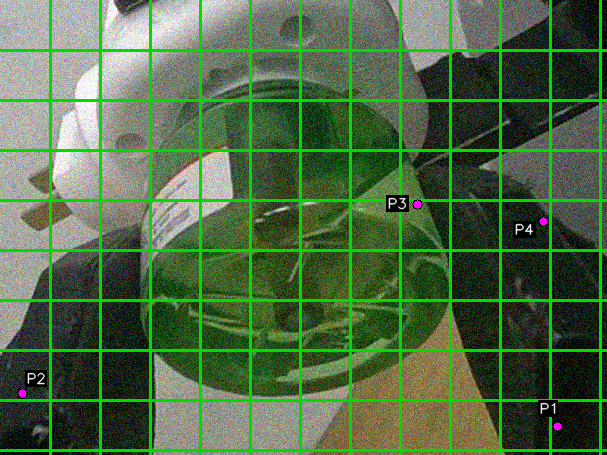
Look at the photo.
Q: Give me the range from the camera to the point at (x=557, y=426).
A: 7.1cm
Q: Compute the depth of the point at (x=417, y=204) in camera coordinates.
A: 9.1cm
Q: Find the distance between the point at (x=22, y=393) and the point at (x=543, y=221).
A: 6.1cm
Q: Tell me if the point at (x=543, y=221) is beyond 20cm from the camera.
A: nope
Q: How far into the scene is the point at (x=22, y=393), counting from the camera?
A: 6.6cm
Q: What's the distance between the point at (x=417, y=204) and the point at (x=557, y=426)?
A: 3.2cm
